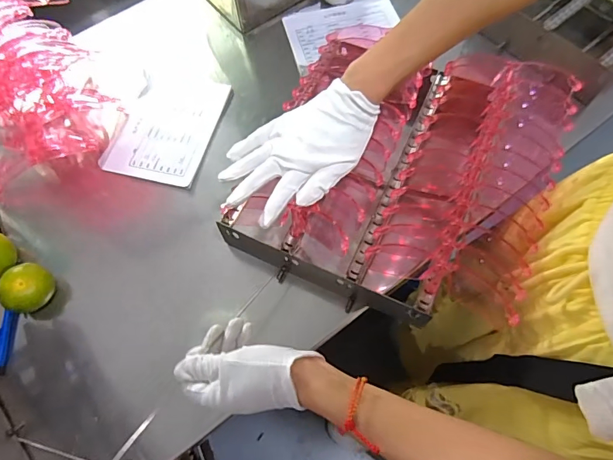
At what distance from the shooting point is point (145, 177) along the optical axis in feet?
1.85

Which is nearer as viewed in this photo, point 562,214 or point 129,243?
point 562,214

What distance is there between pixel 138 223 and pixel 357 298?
295 mm

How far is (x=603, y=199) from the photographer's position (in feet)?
1.20

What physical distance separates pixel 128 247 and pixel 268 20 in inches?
16.49

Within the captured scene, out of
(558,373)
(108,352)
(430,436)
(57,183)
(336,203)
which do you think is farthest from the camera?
(108,352)

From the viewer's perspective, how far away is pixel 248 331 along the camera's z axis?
40.2 cm

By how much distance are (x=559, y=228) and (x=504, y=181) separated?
7.0 cm

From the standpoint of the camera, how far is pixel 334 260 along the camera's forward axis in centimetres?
50.2

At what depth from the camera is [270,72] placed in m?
0.64

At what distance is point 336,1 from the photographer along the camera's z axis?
670 millimetres

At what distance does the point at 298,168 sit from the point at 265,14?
0.39m

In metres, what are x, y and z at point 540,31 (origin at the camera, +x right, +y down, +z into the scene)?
(0.326, -0.275, 0.587)

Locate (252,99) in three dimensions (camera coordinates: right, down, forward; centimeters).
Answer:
(-7.8, -19.0, 61.7)

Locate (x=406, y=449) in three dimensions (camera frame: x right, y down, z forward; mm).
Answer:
(73, 160, 307)

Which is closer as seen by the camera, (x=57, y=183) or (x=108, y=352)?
(x=57, y=183)

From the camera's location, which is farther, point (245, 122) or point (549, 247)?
point (245, 122)

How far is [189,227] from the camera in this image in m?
0.55

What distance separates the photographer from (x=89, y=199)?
0.56 metres

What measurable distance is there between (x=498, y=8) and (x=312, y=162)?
0.21 meters

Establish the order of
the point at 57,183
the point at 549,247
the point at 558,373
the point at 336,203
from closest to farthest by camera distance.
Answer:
1. the point at 558,373
2. the point at 549,247
3. the point at 336,203
4. the point at 57,183

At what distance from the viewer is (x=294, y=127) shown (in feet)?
1.42

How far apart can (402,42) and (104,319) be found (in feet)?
1.94
